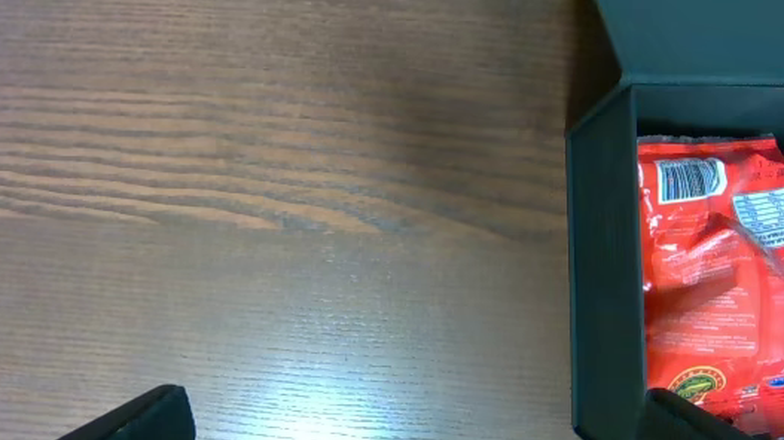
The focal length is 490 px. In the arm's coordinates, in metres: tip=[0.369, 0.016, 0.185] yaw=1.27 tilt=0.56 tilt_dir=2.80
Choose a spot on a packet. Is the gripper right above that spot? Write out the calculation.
Packet: pixel (725, 232)
Where the gripper would land: (399, 332)
Offset right in the image ≈ 0.156 m
Offset up in the image ≈ 0.053 m
Image right, in the arm's axes = (cos(yaw), sin(yaw)) = (cos(1.27), sin(1.27)) = (0.296, 0.955)
Image up, in the arm's axes = (-sin(yaw), cos(yaw)) = (-0.955, 0.296)
Move = offset right · image right + offset up · image up = 0.156 · (0.296, 0.955) + 0.053 · (-0.955, 0.296) = (-0.004, 0.165) m
New position = tip + move = (0.369, 0.016) + (-0.004, 0.165) = (0.365, 0.181) m
Distance to move = √((-0.004)² + 0.165²) = 0.165 m
Lined up (within 0.02 m)? 0.165 ≥ 0.02, so no
